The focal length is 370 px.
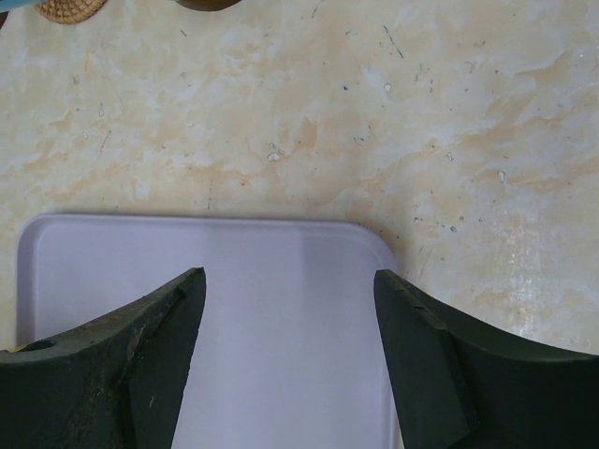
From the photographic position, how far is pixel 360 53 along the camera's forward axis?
22.9 cm

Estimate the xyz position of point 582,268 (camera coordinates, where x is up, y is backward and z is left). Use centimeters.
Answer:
(-2.2, -19.3, -15.1)

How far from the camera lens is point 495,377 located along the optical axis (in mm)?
61

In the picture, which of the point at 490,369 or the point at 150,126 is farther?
the point at 150,126

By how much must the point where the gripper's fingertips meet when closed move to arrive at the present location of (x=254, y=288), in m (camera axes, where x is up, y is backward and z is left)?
(-0.021, -0.099, 0.027)

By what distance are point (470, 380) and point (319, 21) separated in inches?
9.22

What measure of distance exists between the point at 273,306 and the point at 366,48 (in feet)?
0.575

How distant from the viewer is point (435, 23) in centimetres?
21.5

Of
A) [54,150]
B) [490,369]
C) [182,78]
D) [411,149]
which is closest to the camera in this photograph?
[490,369]

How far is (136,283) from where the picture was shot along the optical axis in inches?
10.90

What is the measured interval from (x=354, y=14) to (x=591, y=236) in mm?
188

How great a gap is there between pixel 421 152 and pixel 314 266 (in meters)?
0.096

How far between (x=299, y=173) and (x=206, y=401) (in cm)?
17.4

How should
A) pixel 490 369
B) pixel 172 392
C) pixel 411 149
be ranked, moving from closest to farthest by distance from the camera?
pixel 490 369, pixel 172 392, pixel 411 149

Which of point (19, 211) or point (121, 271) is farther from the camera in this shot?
point (19, 211)

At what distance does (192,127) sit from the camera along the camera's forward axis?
0.265 metres

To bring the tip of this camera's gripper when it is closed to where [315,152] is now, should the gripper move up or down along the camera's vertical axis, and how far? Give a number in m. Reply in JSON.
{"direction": "up", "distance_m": 0.068}

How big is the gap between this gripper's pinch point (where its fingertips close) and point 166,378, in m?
0.061

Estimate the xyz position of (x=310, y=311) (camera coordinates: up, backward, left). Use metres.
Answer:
(-0.054, -0.236, -0.007)

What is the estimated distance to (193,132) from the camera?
0.869 ft

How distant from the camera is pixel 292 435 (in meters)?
0.240

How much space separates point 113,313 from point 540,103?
0.747 feet

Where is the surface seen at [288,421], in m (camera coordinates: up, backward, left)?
(-0.128, -0.241, 0.007)

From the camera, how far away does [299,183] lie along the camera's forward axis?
0.791 ft

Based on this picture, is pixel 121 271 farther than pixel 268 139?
Yes

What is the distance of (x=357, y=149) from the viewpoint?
0.753ft

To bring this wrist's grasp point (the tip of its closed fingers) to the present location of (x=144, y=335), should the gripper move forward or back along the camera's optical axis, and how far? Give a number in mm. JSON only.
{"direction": "back", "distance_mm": 60}
